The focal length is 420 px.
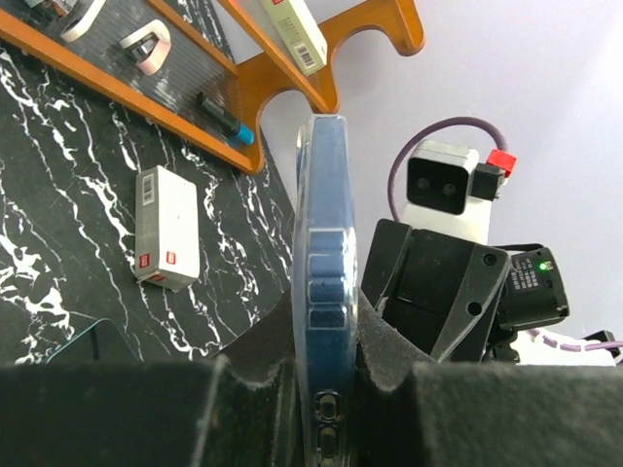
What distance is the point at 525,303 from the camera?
1.028 ft

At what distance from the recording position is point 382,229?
27.3 centimetres

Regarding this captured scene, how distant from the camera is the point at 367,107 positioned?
2.366 ft

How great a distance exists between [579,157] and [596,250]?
0.162m

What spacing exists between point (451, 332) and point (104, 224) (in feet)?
1.047

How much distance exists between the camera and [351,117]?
0.734 m

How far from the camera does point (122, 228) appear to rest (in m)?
0.410

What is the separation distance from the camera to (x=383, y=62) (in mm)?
692

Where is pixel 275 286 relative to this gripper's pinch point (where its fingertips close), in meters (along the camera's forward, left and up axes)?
(0.493, 0.058, -0.061)

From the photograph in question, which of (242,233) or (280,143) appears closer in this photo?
(242,233)

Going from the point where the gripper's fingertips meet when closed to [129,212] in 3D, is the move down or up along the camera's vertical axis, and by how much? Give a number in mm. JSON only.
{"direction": "up", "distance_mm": 40}

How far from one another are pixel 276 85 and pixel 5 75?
0.363m

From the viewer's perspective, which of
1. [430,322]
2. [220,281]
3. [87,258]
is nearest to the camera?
[430,322]

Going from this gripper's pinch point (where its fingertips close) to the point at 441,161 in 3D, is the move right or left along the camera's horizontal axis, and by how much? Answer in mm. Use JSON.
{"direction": "right", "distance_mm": 77}

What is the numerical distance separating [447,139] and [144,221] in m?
0.498

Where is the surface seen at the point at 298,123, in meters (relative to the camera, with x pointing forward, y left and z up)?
(0.768, 0.023, 0.200)

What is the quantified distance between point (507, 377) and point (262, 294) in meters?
0.579

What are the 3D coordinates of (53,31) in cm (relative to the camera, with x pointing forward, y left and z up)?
(37.8, 22.6, 17.7)

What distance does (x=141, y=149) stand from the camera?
46.6 cm

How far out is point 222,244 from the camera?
1.805ft

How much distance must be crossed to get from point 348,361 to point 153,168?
0.403 metres

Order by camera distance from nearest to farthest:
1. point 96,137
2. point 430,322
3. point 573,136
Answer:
1. point 430,322
2. point 96,137
3. point 573,136

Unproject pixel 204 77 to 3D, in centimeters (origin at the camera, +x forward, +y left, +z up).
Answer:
(59.7, 14.8, 21.8)

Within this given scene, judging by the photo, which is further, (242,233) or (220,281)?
(242,233)

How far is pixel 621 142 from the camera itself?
24.25 inches

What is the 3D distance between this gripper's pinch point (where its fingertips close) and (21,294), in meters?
0.268
